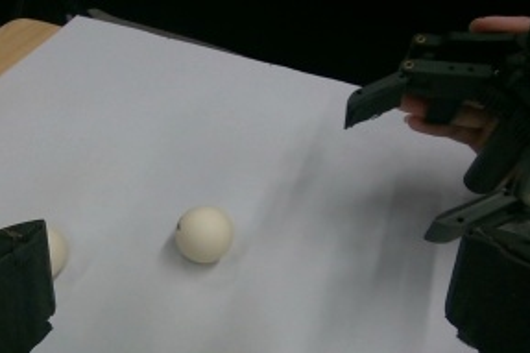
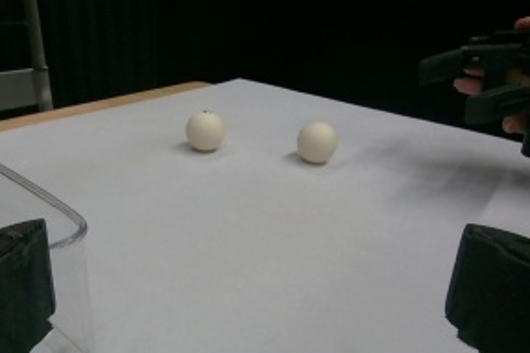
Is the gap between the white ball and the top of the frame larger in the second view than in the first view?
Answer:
no
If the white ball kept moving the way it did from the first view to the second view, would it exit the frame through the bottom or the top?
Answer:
the top
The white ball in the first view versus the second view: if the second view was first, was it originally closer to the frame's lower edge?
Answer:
no
